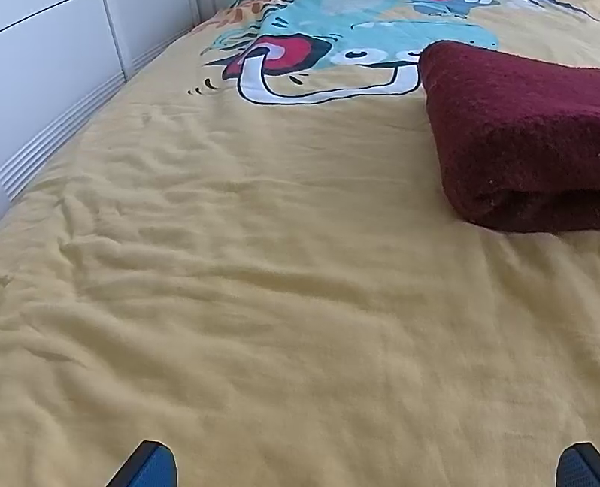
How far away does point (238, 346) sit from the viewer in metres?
0.297

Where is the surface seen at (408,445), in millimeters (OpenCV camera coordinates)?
(55, 104, 218)

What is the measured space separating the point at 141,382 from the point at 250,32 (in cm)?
89.0

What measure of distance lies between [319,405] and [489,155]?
0.667 feet

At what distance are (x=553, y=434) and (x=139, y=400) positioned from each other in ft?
0.822

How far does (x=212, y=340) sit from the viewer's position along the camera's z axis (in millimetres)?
306

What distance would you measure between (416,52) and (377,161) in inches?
13.09

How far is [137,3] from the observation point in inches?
57.08

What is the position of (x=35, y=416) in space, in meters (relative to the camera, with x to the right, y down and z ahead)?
(-0.192, 0.113, 0.272)

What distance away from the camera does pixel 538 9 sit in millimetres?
935

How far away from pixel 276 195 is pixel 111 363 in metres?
0.207

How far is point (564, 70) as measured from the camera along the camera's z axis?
1.222ft

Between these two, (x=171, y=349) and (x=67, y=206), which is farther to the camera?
(x=67, y=206)

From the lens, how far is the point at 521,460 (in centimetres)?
19.4

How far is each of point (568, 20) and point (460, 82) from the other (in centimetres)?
75.7

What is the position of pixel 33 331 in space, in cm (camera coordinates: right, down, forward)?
(-23.2, 6.6, 34.6)

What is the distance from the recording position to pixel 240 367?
283mm

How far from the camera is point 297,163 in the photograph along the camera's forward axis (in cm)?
45.8

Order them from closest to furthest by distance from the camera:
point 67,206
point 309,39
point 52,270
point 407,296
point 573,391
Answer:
point 573,391
point 407,296
point 52,270
point 67,206
point 309,39

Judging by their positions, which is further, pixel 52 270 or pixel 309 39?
pixel 309 39

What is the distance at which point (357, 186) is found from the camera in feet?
1.338

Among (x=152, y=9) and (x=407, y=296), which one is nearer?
(x=407, y=296)

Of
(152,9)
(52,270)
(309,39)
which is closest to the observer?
(52,270)
